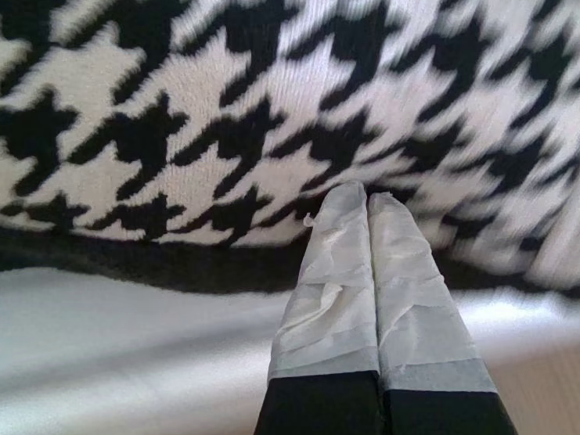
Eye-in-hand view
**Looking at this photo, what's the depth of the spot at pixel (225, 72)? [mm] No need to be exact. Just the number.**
129

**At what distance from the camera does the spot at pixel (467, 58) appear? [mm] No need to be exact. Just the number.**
136

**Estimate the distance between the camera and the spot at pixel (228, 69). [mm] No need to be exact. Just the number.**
129

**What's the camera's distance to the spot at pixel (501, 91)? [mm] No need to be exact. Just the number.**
139

